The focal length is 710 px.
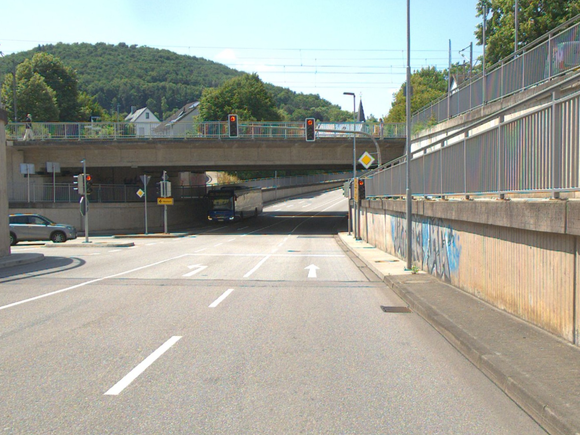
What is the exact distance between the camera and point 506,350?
24.1 ft

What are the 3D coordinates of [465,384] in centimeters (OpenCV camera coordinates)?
(163, 148, 647)

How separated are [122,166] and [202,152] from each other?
5894 mm

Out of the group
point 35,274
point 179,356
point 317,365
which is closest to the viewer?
point 317,365

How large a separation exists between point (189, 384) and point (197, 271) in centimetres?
1349

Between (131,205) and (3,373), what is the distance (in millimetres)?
48918

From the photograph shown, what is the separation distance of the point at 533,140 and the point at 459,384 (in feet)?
13.0

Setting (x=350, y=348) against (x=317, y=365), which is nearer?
(x=317, y=365)

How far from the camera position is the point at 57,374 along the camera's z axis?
22.9ft

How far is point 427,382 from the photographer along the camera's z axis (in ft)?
22.2

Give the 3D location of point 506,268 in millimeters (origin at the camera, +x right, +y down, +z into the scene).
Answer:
(3200, 711, 10298)

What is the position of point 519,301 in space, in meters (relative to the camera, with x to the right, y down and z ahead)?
(3.19, 1.11, 9.65)

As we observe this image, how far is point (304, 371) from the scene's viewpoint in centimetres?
707

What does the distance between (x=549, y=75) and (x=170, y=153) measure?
37.8 meters

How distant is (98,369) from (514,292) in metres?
5.78

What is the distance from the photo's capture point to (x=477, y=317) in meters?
9.80

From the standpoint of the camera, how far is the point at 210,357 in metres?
7.88

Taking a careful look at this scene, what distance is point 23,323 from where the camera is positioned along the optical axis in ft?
34.2

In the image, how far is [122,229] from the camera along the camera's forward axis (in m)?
54.2

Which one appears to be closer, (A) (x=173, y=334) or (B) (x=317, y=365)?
(B) (x=317, y=365)

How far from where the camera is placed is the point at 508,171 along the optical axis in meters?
10.4

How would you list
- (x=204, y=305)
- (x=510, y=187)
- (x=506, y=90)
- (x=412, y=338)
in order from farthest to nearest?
(x=506, y=90), (x=204, y=305), (x=510, y=187), (x=412, y=338)

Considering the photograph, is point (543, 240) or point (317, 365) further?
point (543, 240)
